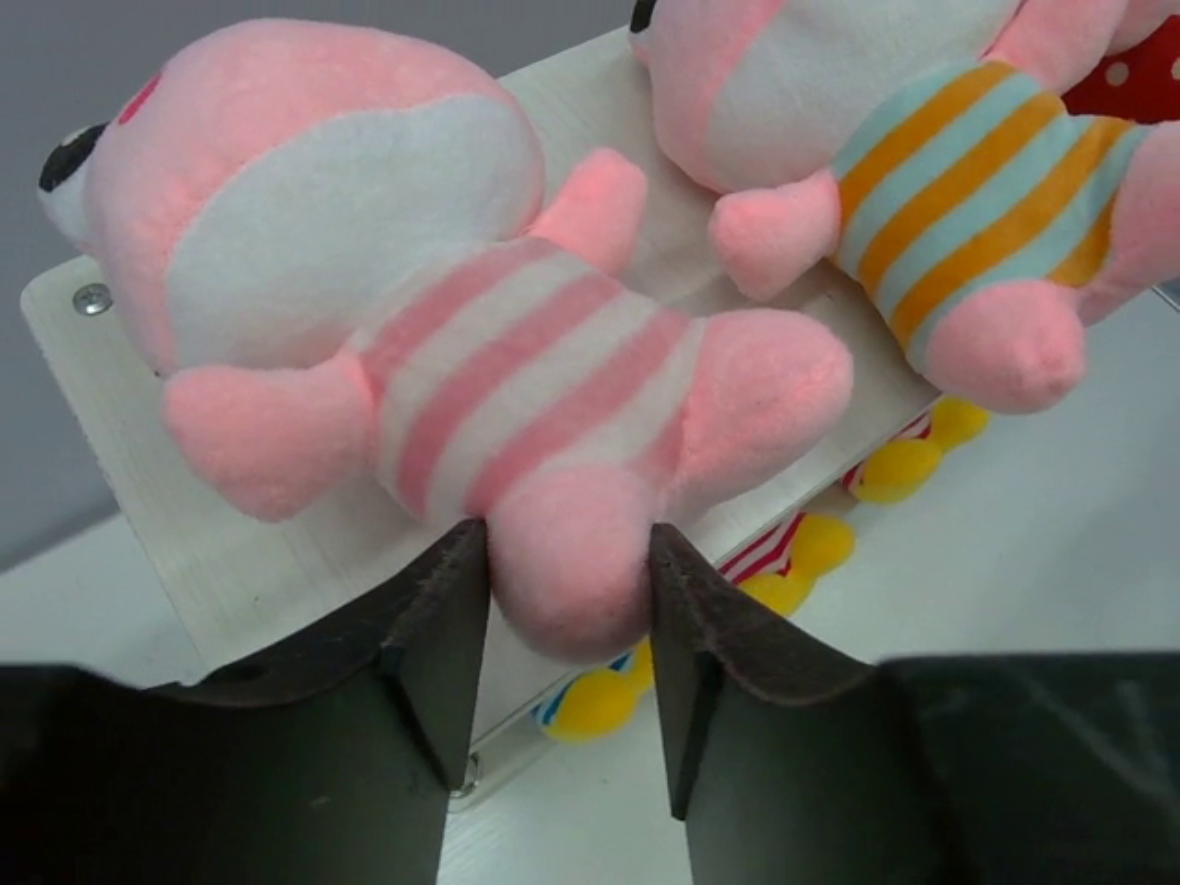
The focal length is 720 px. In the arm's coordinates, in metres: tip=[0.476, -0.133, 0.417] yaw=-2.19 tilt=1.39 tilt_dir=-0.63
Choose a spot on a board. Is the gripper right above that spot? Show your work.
Board: at (222, 554)
Going straight down, the gripper lands at: (566, 531)
Error right in the image ≈ -0.091 m
Error up in the image ≈ 0.011 m (as if seen from straight overhead; perspective puts the point's pixel below the landing spot)
Image right, in the arm's axes = (cos(yaw), sin(yaw)) = (cos(-2.19), sin(-2.19)) = (-0.580, -0.814)
Image up, in the arm's axes = (-sin(yaw), cos(yaw)) = (0.814, -0.580)
Move = error right · image right + error up · image up = -0.091 · (-0.580, -0.814) + 0.011 · (0.814, -0.580) = (0.062, 0.068) m
Target = tip + move = (0.476, -0.133) + (0.062, 0.068) = (0.538, -0.065) m
Length of the move = √(0.062² + 0.068²) = 0.092 m
Lined up (within 0.02 m)? 0.092 ≥ 0.02, so no
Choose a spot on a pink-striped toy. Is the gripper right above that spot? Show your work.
Pink-striped toy: at (498, 369)
Going straight down, the gripper lands at: (566, 531)
Error right in the image ≈ -0.015 m
Error up in the image ≈ 0.029 m
Image right, in the arm's axes = (cos(yaw), sin(yaw)) = (cos(-2.19), sin(-2.19)) = (-0.580, -0.814)
Image up, in the arm's axes = (-sin(yaw), cos(yaw)) = (0.814, -0.580)
Move = error right · image right + error up · image up = -0.015 · (-0.580, -0.814) + 0.029 · (0.814, -0.580) = (0.032, -0.005) m
Target = tip + move = (0.476, -0.133) + (0.032, -0.005) = (0.508, -0.138) m
Length of the move = √(0.032² + (-0.005)²) = 0.032 m
Lined up (within 0.02 m)? 0.032 ≥ 0.02, so no
